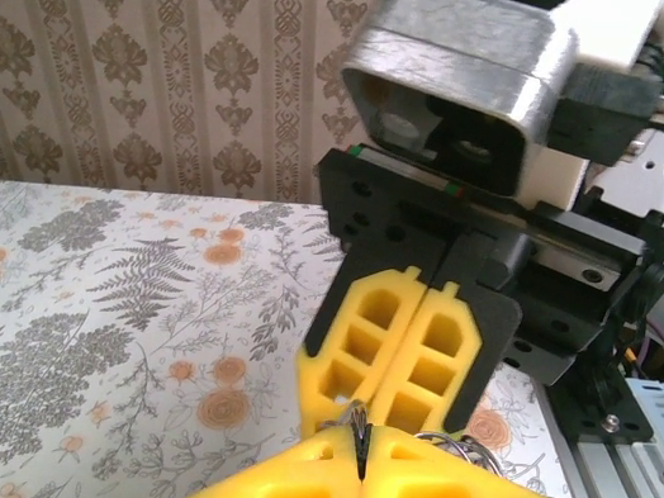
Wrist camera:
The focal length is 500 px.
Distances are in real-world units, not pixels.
[INFO] point (470, 96) ↔ point (347, 203) distance: 3 inches
[INFO] point (115, 157) ↔ point (468, 99) distance: 28 inches
[INFO] point (236, 200) ↔ point (646, 164) distance: 19 inches
[INFO] point (115, 157)-point (468, 99) closer to camera: point (468, 99)
[INFO] farther item, point (470, 96) vs point (347, 203): point (347, 203)
[INFO] which nearer point (236, 200) vs point (646, 164): point (646, 164)
[INFO] point (594, 41) camera distance: 3 inches
